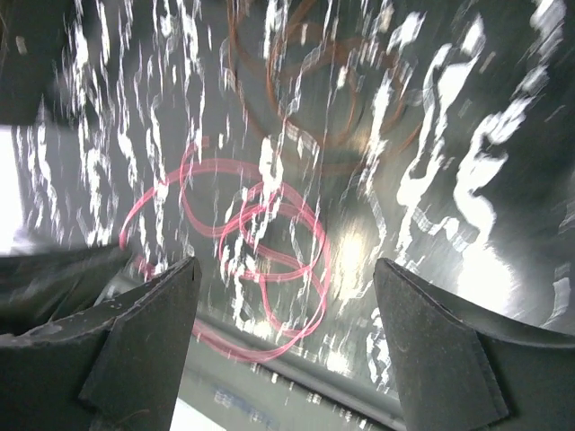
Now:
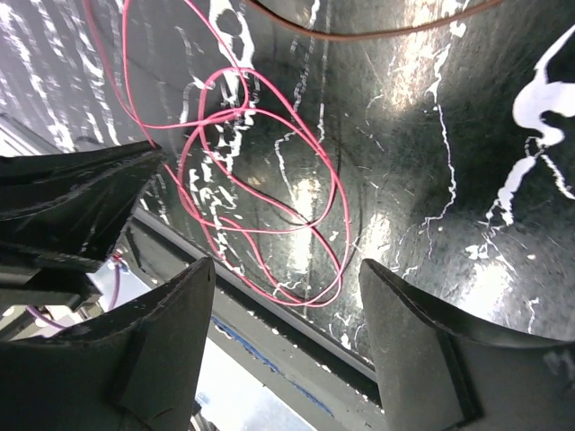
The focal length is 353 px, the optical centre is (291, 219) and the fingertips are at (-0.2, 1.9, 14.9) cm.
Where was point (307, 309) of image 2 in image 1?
[303, 340]
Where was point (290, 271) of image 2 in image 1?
[292, 311]
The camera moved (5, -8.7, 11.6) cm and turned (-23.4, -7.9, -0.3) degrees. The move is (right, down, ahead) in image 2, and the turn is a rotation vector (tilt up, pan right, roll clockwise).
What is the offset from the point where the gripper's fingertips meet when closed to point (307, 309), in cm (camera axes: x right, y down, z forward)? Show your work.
Match in image 1: (303, 340)
Lens distortion: small
With the camera's turn undone = (303, 340) rotated by (23.4, 7.9, 0.3) degrees = (351, 192)
Shift in y = 192 - 309 = -117 px
Pixels from centre = 192 - 219 = -27 px
Depth = (focal length · move down - pixels from centre · move ahead) / shift = (353 · (-8.7) - (-27) · 11.6) / (-117) = (-3071.1 - (-313.2)) / (-117) = -2757.9 / (-117) = 23.6 cm
Right of the camera = (x - centre x) · depth / focal length = (307 - 291) · 23.6 / 353 = 1.1 cm
Down from the camera = (y - centre y) · depth / focal length = (309 - 219) · 23.6 / 353 = 6.0 cm
Offset = (right, down, depth) - fingertips = (1.1, 6.0, 23.6) - (-0.2, 1.9, 14.9) = (1.3, 4.1, 8.7) cm
Is that point where the fingertips would close? no
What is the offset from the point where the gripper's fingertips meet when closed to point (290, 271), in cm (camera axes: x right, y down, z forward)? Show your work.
Match in image 1: (292, 311)
Lens distortion: small
With the camera's turn undone = (292, 311) rotated by (23.4, 7.9, 0.3) degrees = (341, 164)
Shift in y = 164 - 271 = -107 px
Pixels from centre = 164 - 219 = -55 px
Depth = (focal length · move down - pixels from centre · move ahead) / shift = (353 · (-8.7) - (-55) · 11.6) / (-107) = (-3071.1 - (-638)) / (-107) = -2433.1 / (-107) = 22.7 cm
Right of the camera = (x - centre x) · depth / focal length = (290 - 291) · 22.7 / 353 = -0.1 cm
Down from the camera = (y - centre y) · depth / focal length = (271 - 219) · 22.7 / 353 = 3.3 cm
Offset = (right, down, depth) - fingertips = (-0.1, 3.3, 22.7) - (-0.2, 1.9, 14.9) = (0.1, 1.4, 7.8) cm
Is that point where the fingertips would close? no
